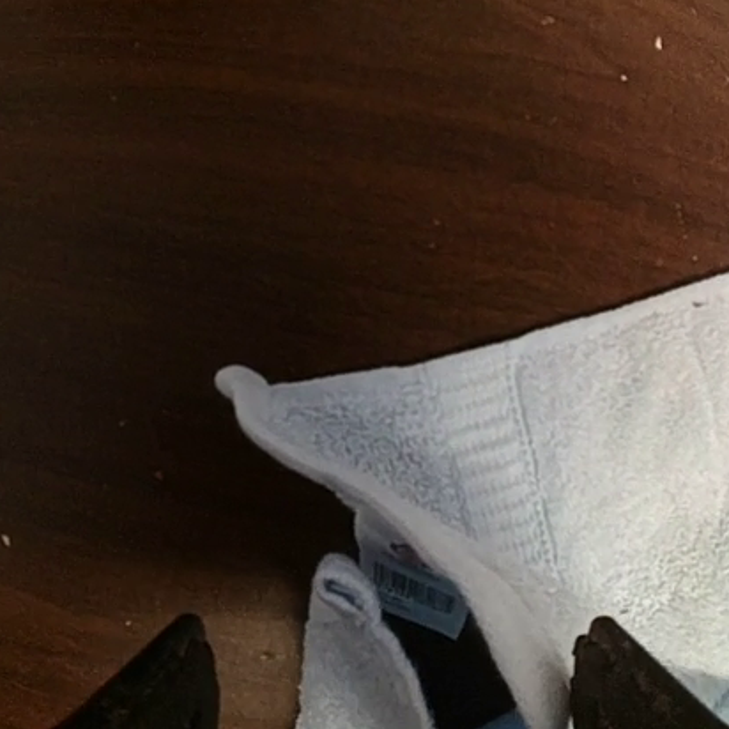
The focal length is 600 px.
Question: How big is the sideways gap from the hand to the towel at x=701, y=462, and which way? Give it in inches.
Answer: right 3.7

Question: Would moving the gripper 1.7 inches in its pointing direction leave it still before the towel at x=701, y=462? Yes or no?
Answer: yes

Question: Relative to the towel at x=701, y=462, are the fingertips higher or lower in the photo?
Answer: lower

